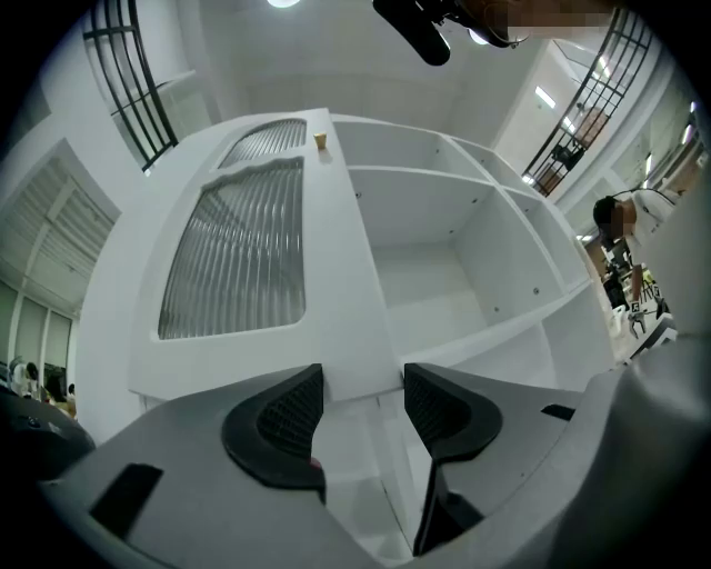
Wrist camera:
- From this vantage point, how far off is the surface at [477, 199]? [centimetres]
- 36.3 centimetres
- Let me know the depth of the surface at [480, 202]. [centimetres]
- 37.4 centimetres
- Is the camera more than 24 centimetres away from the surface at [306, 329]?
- no
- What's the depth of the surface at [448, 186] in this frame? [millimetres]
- 320 millimetres
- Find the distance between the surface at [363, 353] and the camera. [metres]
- 0.101 metres
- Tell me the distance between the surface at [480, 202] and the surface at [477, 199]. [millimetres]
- 22 millimetres
